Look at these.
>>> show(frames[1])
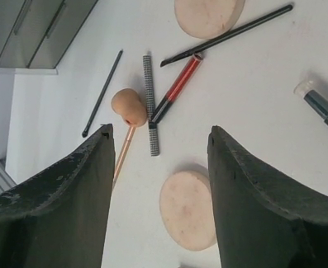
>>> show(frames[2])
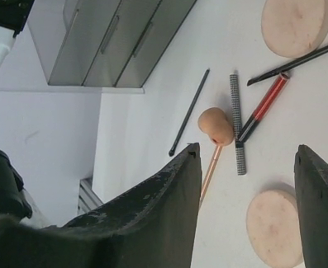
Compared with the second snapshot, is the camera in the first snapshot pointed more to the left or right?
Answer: right
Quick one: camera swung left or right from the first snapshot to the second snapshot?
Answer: left
